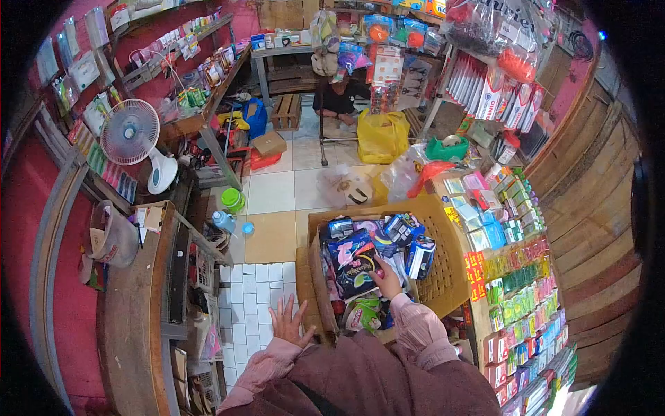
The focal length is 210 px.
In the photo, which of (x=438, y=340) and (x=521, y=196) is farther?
(x=521, y=196)

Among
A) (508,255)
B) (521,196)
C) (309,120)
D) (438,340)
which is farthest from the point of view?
(309,120)

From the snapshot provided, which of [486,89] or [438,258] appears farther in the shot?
[438,258]

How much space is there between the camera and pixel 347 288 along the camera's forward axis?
0.569 meters

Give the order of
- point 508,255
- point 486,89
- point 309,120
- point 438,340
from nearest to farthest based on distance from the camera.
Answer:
1. point 438,340
2. point 486,89
3. point 508,255
4. point 309,120

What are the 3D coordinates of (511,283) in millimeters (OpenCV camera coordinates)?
(701, 285, 516)

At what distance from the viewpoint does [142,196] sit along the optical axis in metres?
0.951

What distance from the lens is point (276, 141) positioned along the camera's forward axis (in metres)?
1.830

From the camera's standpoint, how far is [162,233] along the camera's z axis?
659 millimetres

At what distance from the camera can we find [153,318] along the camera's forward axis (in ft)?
1.626

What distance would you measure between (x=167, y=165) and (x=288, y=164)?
1.037m

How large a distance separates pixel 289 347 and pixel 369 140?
1577 millimetres

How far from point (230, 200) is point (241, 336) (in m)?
0.972

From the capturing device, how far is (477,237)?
618mm

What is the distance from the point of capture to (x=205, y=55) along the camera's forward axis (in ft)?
4.482

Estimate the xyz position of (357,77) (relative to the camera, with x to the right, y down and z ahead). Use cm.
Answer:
(44.2, -168.6, 235.5)

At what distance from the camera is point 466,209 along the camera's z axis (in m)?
0.685

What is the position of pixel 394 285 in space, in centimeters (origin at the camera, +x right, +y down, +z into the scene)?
(19.2, 21.2, 52.8)

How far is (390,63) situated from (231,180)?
1433 millimetres

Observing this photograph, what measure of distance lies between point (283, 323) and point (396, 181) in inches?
29.74

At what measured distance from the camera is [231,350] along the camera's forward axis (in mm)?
1082

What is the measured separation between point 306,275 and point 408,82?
145.7cm

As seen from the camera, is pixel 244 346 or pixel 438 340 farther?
pixel 244 346
